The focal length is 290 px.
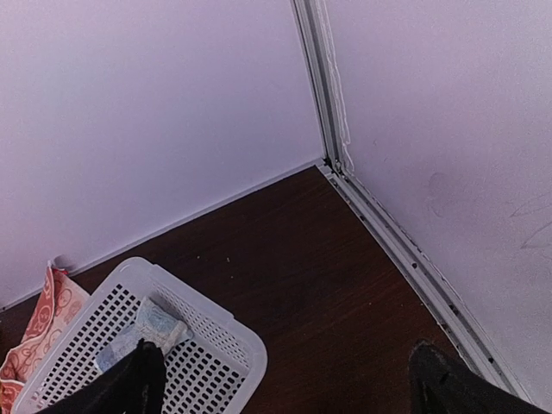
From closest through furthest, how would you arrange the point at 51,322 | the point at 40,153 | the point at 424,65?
the point at 424,65 → the point at 40,153 → the point at 51,322

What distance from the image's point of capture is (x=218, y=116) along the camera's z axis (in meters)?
0.477

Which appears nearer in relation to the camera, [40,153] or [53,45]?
[53,45]

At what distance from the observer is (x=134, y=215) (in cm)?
52.5

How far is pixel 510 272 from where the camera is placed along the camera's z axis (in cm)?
23.9

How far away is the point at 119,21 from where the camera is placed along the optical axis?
0.326 metres

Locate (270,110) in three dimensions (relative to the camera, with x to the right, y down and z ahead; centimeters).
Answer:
(-1.8, -16.8, 50.4)

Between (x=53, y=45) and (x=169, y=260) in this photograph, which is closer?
(x=53, y=45)

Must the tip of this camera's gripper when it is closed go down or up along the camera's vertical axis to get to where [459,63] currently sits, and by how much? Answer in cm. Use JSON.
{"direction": "up", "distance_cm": 18.2}

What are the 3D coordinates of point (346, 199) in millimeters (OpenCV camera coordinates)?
(119, -10, 520)

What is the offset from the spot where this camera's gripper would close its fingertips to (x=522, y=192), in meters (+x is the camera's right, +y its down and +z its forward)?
(0.212, -0.066, 0.104)

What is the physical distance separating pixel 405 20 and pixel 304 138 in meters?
0.336

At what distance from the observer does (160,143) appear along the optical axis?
1.534ft

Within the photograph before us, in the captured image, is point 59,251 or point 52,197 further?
point 59,251

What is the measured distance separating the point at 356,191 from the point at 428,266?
0.652ft

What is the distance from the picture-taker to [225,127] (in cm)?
49.4

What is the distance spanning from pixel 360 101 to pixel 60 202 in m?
0.566

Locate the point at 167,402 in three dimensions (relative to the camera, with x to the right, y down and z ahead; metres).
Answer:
(-0.151, 0.264, 0.310)

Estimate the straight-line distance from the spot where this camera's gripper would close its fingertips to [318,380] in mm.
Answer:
264

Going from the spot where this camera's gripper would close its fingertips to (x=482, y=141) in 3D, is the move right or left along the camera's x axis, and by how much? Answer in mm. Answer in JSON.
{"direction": "right", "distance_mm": 188}

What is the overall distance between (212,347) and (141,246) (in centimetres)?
29.0

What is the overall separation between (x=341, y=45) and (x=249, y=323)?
1.396ft

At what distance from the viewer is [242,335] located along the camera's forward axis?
0.261m

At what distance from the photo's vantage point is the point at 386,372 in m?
0.288

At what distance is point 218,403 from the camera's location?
0.995ft

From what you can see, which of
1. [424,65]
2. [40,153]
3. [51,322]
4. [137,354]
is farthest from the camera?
[51,322]

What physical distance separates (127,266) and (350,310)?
30.8cm
